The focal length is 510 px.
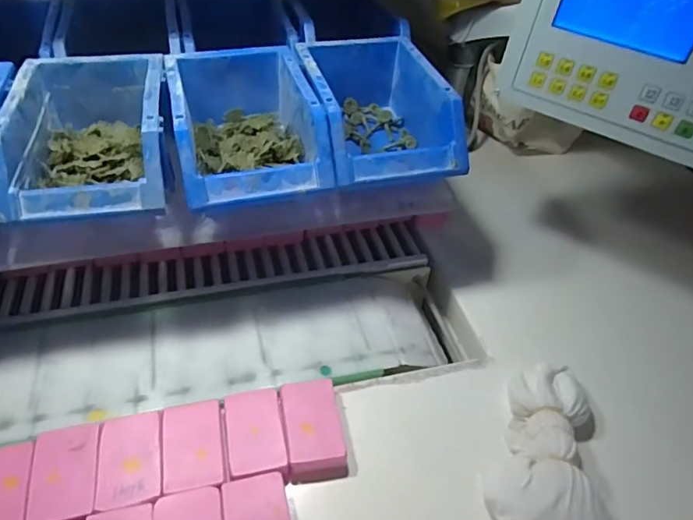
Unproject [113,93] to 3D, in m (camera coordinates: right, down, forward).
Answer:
(-0.225, -0.161, 0.485)

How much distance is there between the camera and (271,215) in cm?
44.7

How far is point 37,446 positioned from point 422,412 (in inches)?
11.83

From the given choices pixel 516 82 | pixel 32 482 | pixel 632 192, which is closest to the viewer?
pixel 32 482

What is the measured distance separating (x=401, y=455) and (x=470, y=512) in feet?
0.20

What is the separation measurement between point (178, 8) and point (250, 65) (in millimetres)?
149

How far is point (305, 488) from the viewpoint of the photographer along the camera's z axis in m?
0.39

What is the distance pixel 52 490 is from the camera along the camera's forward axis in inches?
14.02

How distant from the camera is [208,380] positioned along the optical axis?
440 millimetres

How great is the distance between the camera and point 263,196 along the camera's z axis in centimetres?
41.8

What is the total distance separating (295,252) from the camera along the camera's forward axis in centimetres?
57.1

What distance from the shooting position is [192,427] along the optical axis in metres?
0.40

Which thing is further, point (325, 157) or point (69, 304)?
point (69, 304)

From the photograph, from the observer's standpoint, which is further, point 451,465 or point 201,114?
point 201,114

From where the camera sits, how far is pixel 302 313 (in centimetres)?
49.8

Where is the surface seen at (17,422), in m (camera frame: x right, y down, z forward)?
(-0.260, 0.128, 0.399)

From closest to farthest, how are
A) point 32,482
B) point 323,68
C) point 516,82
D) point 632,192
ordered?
1. point 32,482
2. point 516,82
3. point 323,68
4. point 632,192

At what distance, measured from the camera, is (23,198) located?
14.78 inches

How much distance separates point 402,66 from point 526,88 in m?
0.14

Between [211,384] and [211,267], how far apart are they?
149 mm

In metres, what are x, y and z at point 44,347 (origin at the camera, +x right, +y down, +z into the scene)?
(-0.270, 0.078, 0.453)

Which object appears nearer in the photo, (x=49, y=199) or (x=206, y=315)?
(x=49, y=199)

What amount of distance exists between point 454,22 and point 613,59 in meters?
0.27
